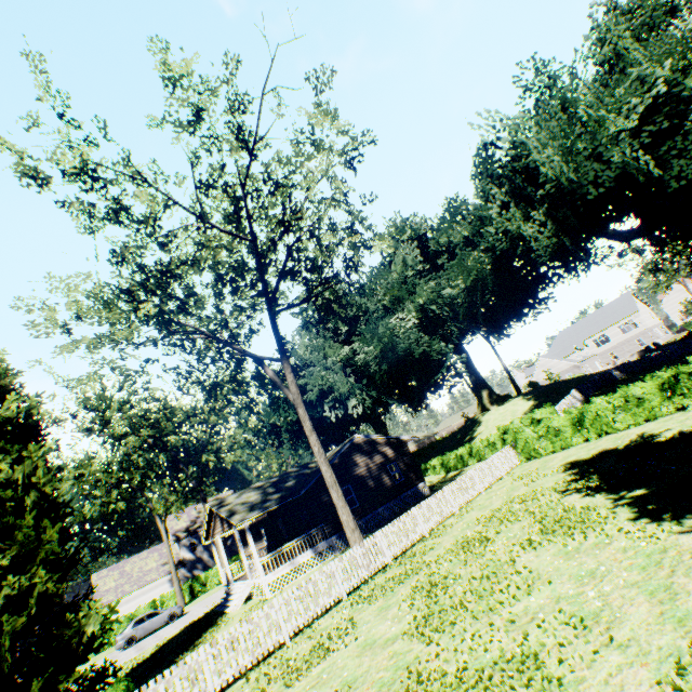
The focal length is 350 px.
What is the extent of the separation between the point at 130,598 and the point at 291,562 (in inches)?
1570

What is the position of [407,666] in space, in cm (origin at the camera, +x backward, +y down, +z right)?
(-718, 665, 127)

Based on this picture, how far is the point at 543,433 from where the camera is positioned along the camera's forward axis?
823 inches

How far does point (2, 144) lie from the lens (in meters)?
12.0

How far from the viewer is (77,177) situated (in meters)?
15.1

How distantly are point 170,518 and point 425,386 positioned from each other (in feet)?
155

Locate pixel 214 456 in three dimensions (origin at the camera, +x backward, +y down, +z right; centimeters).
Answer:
(-3941, 1262, -1496)

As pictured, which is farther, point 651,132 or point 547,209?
point 547,209

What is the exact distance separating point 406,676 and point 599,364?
7919cm

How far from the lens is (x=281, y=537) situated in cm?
2972

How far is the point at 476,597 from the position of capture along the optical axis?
8641mm

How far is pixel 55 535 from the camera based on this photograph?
13.3 meters

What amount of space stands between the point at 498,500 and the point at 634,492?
723 cm

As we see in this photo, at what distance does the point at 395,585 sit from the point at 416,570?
952 millimetres

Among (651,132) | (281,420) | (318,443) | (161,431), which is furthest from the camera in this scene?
(281,420)

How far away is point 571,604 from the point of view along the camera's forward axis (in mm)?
6621

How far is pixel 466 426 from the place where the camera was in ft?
164

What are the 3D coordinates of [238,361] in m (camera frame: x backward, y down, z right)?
(-20.69, 0.94, -6.43)

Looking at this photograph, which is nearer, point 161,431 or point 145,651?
point 145,651

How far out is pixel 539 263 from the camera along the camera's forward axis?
2553 cm

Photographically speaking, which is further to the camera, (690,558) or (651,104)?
(651,104)

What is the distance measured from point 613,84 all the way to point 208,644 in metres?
30.4

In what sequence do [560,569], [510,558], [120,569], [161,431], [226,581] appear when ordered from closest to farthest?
[560,569], [510,558], [226,581], [161,431], [120,569]
